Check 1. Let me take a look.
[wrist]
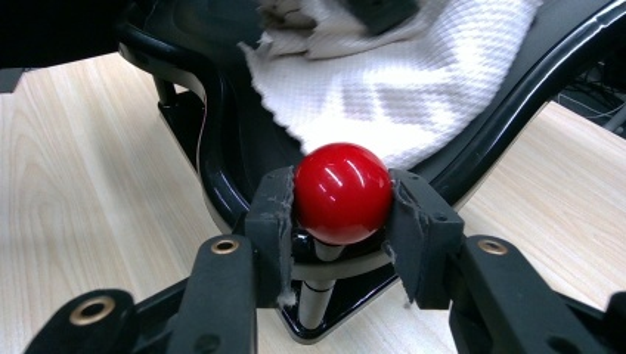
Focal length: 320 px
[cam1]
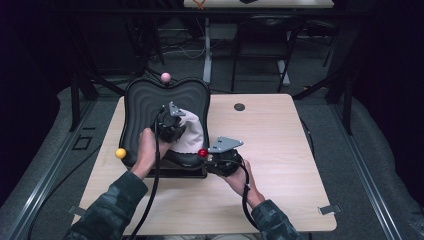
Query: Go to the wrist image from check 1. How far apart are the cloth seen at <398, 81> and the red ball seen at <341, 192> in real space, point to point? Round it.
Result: 9 centimetres
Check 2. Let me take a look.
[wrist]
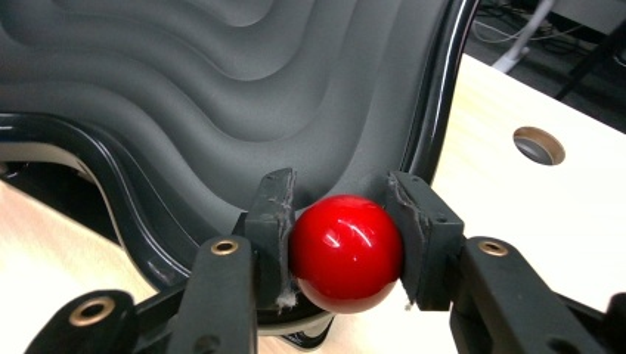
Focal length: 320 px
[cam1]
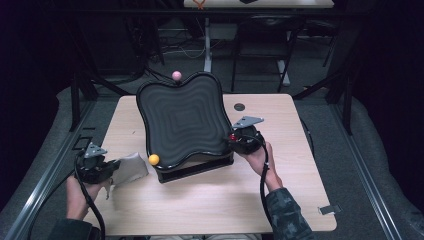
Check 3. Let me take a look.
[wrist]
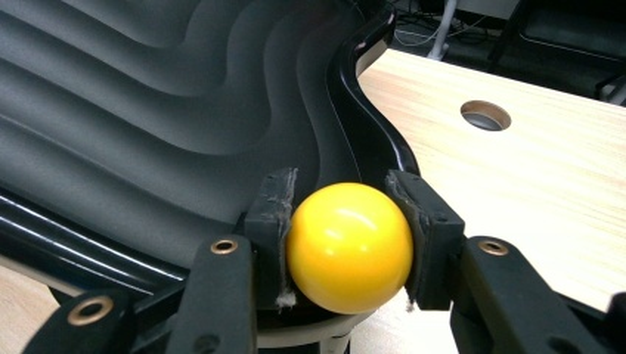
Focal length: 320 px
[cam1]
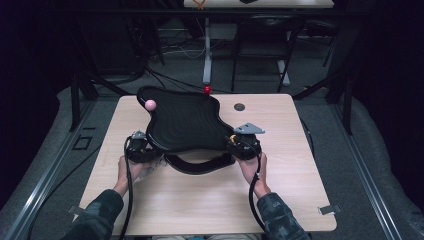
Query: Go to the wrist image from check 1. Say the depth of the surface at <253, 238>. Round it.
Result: 7 centimetres
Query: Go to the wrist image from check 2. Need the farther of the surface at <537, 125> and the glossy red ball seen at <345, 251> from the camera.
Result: The surface at <537, 125>
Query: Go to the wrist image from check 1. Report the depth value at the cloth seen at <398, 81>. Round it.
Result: 15 centimetres
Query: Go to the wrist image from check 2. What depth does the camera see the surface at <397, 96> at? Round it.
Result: 16 centimetres
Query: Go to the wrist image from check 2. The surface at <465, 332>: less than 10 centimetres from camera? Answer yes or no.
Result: Yes
